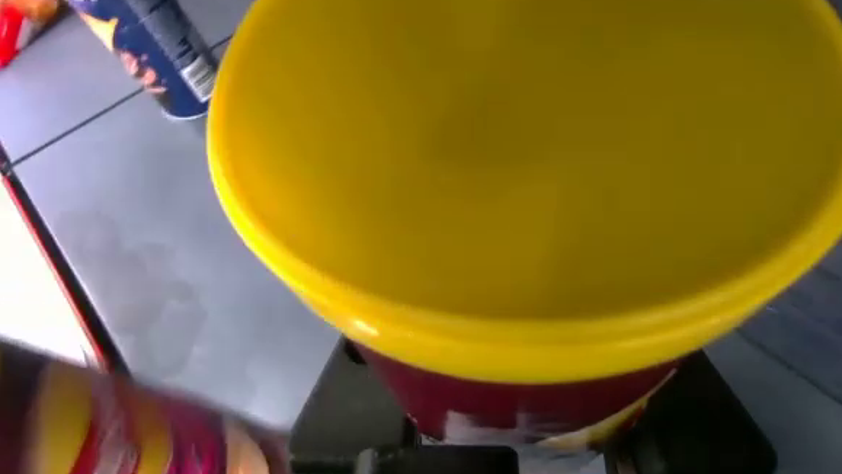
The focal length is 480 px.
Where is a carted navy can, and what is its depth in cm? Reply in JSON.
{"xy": [130, 9], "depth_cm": 32.8}
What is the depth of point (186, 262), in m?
0.342
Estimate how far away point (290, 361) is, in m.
0.296
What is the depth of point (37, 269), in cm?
35.6
